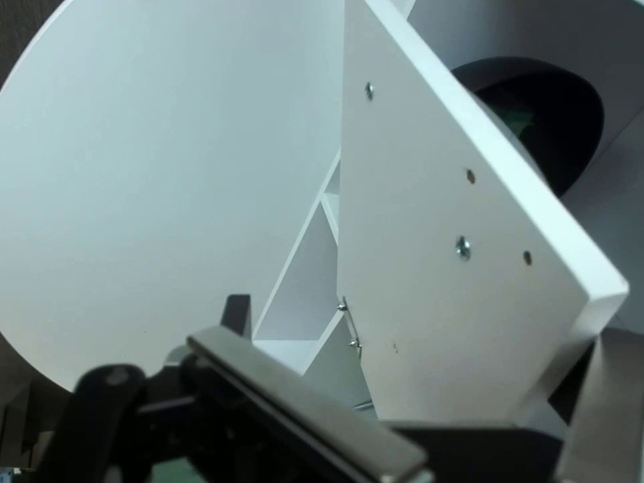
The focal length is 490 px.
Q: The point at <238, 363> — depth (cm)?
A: 10.5
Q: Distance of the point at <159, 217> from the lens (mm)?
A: 534
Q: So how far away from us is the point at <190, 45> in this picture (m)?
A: 0.410
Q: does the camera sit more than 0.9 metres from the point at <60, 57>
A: No
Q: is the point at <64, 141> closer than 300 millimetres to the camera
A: No
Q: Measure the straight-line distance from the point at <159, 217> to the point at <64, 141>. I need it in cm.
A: 12.8
